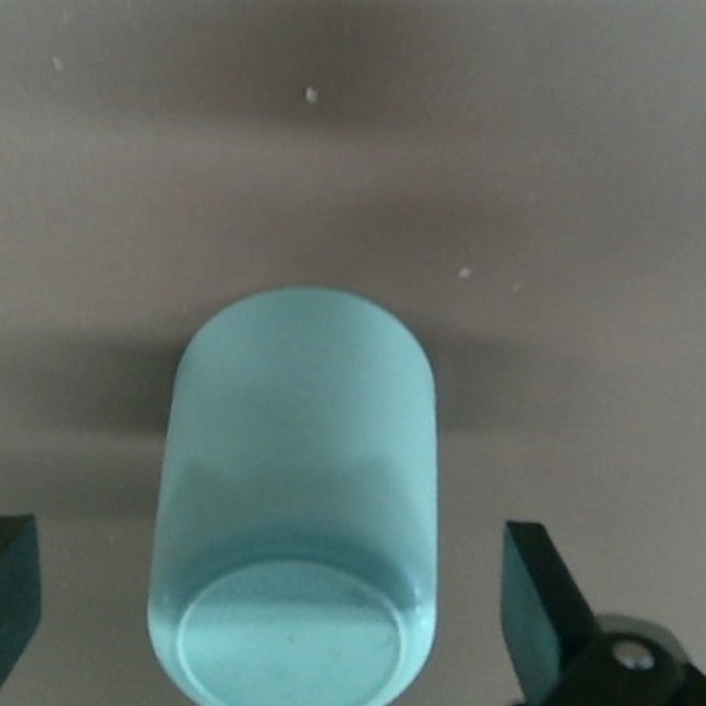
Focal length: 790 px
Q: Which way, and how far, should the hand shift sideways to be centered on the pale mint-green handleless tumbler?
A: 0.4 cm right.
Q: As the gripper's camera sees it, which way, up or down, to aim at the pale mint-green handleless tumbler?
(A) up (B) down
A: (A) up
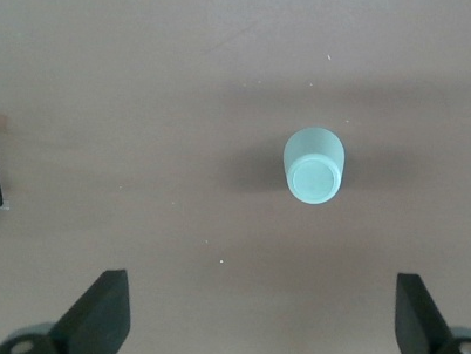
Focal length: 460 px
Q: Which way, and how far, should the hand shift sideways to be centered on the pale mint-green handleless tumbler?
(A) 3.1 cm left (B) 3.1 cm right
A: (B) 3.1 cm right
